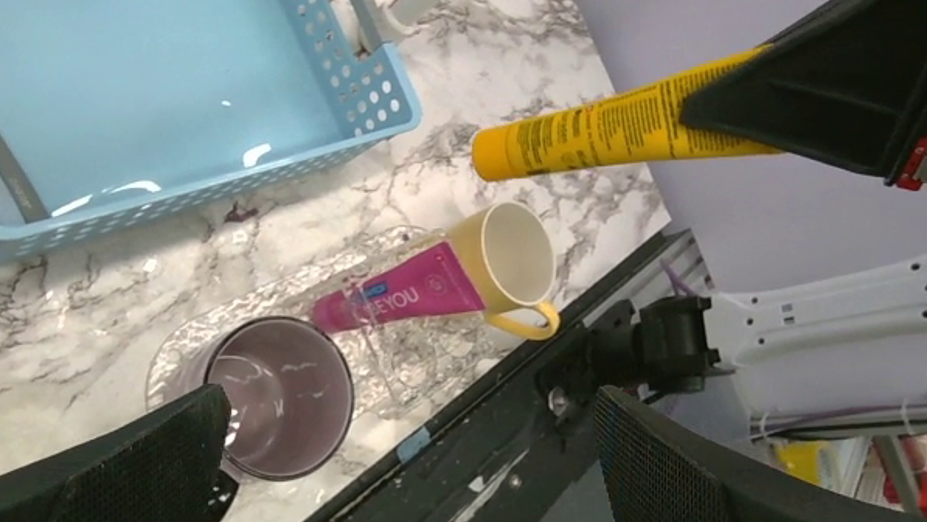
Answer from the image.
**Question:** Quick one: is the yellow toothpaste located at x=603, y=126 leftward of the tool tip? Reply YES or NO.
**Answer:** NO

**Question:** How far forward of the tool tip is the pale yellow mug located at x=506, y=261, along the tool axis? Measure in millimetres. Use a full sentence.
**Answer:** The remaining forward travel before the fingers are even with the pale yellow mug located at x=506, y=261 is 282 millimetres.

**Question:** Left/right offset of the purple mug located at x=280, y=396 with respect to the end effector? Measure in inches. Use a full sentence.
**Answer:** The horizontal offset in the image from the tool tip to the purple mug located at x=280, y=396 is 3.9 inches left.

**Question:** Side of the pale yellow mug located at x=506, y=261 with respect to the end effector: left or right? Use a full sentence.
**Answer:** Measured against the claw, the pale yellow mug located at x=506, y=261 lies right.

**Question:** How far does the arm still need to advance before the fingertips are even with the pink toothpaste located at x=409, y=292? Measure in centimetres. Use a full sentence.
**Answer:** The gripper's remaining advance to be level with the pink toothpaste located at x=409, y=292 is 16.9 centimetres.

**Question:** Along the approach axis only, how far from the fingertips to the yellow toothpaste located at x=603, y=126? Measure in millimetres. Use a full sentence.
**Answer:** The forward offset of the yellow toothpaste located at x=603, y=126 from the gripper's fingertips along the approach axis is 170 millimetres.

